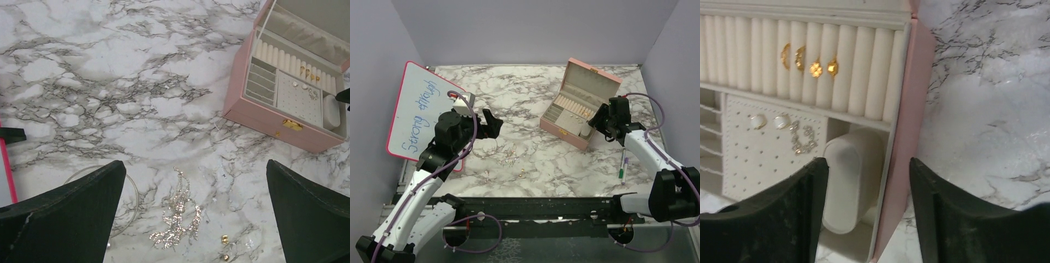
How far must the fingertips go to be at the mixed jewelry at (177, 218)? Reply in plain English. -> Around 25.2 centimeters to the mixed jewelry at (177, 218).
